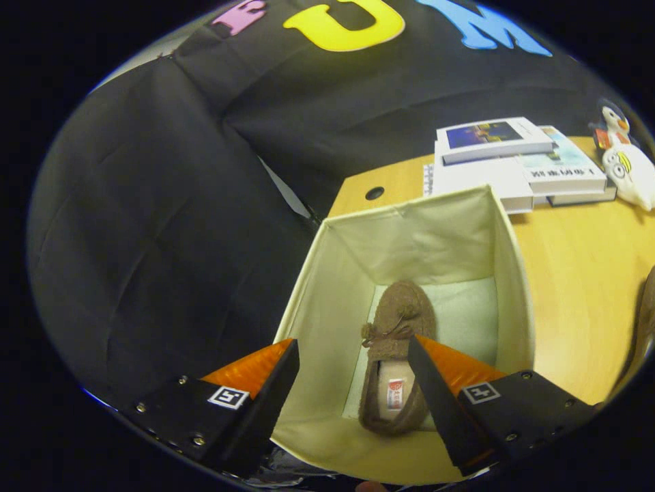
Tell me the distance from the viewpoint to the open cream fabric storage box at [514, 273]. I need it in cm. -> 11.7 centimeters
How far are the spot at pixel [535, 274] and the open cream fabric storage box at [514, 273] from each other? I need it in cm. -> 16.7 centimeters
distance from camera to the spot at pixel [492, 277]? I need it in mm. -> 236 millimeters
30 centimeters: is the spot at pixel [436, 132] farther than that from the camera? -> Yes
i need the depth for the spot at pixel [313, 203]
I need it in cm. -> 96.5 centimeters
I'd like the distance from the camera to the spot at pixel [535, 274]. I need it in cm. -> 20.0 centimeters
